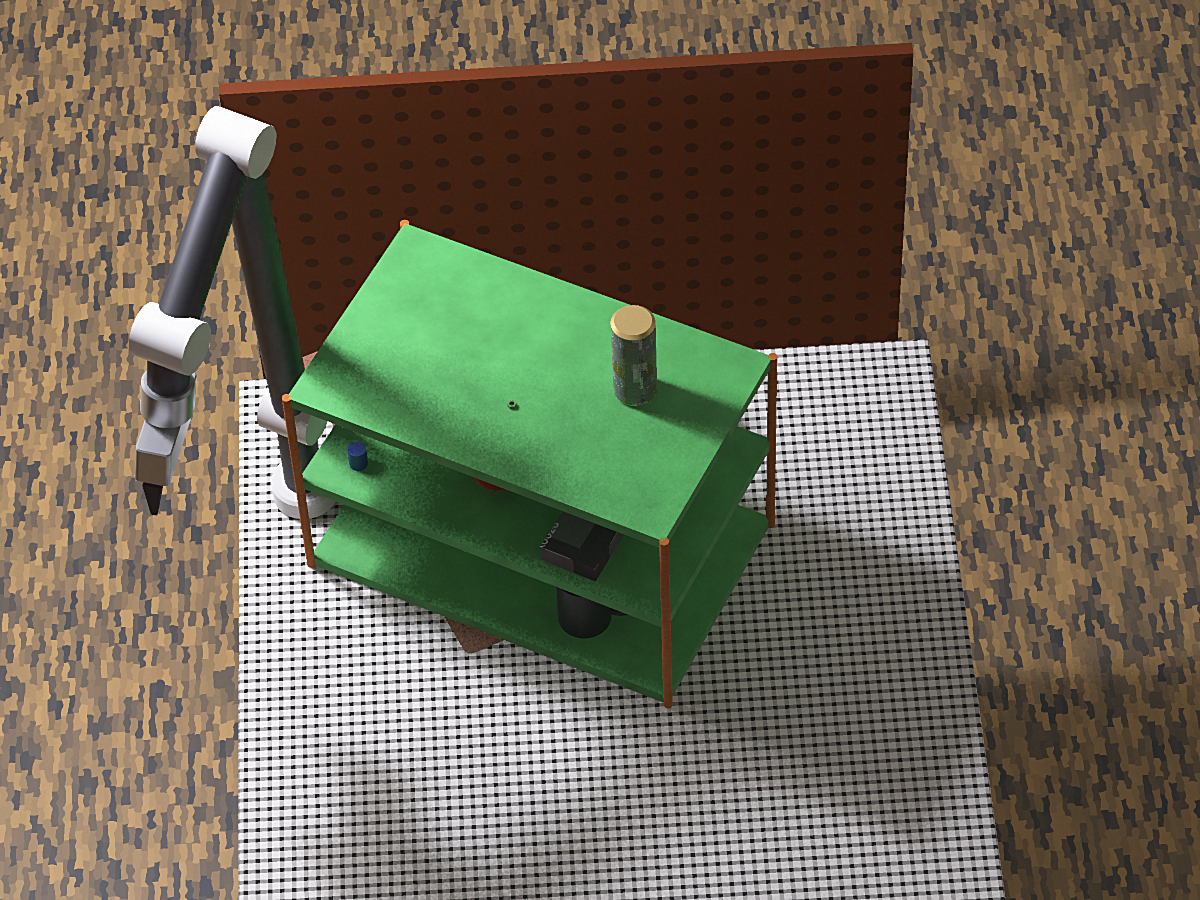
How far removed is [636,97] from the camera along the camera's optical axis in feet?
17.166

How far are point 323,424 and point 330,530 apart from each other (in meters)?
0.153

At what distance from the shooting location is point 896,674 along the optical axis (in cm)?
479.5

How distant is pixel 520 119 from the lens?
206.88 inches

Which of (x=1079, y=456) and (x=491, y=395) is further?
(x=1079, y=456)

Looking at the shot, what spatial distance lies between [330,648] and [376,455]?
25.5cm

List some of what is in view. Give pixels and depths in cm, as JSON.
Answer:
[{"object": "box", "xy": [579, 546], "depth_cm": 466.6}]

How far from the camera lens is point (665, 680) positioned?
4724 mm

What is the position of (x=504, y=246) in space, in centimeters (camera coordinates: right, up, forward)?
(-13.6, 28.9, 546.6)

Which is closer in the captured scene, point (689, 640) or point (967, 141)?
point (689, 640)

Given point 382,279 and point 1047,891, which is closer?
point 382,279

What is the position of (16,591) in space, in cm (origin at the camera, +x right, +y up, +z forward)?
(-87.0, -21.1, 573.3)

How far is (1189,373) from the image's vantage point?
5.921 metres

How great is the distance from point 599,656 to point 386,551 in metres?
0.319

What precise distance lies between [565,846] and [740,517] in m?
0.526

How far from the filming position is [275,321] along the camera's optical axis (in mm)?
4648

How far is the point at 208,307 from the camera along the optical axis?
6.054 metres

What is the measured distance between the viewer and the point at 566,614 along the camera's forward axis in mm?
4790
